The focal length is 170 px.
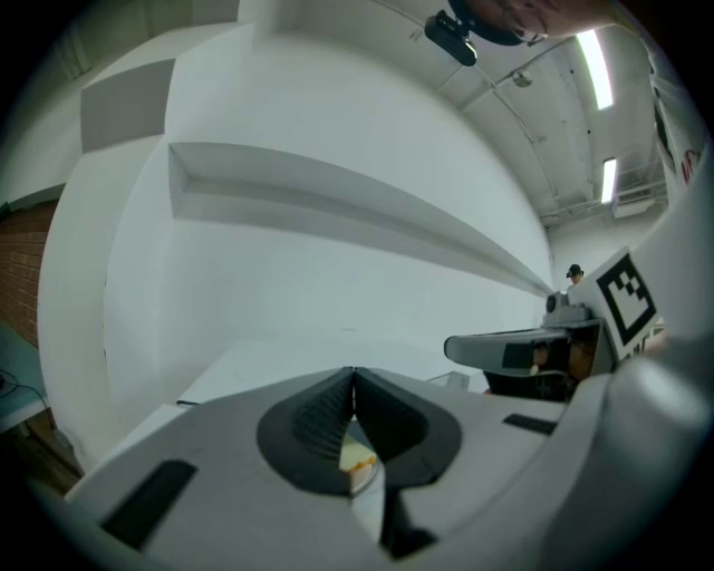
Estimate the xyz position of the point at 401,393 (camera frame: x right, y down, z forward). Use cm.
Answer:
(2.1, 5.1, 7.0)

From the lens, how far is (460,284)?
2.656 ft

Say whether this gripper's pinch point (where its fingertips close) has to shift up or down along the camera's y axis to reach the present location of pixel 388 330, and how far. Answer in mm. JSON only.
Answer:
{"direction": "down", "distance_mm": 108}

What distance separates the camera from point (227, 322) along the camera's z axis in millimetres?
382

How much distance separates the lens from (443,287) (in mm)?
746

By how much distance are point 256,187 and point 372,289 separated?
0.51 metres

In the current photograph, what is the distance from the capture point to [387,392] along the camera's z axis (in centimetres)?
7.4

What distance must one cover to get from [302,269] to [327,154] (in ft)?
1.09

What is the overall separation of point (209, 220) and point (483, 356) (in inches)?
25.63

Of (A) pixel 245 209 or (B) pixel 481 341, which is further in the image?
(A) pixel 245 209

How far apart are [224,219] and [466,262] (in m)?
1.12

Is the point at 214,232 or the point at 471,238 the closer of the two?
the point at 214,232

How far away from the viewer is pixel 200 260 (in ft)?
1.20

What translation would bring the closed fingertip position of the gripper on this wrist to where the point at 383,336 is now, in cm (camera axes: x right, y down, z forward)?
(8.5, 12.5, 46.7)

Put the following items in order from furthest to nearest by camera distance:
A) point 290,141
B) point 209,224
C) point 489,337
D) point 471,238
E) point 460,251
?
1. point 460,251
2. point 471,238
3. point 209,224
4. point 290,141
5. point 489,337

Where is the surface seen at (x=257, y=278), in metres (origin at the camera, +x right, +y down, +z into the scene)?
(-0.279, -0.022, 0.431)

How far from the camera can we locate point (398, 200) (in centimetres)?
53.5

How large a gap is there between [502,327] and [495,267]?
46.5 cm

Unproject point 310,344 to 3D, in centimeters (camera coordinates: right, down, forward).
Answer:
(-13.6, 17.2, 47.2)

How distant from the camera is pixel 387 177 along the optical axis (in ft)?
1.51

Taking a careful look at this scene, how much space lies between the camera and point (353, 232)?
0.57 meters

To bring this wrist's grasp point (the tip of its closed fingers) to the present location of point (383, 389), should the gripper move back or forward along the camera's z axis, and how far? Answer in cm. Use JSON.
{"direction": "back", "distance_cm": 3.3}

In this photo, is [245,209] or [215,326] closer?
[215,326]

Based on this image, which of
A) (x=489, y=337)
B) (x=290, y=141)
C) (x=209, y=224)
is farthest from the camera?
(x=209, y=224)

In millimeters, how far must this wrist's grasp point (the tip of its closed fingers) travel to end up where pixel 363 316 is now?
447

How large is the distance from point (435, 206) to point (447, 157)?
1.383 feet

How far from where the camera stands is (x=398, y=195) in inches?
20.17
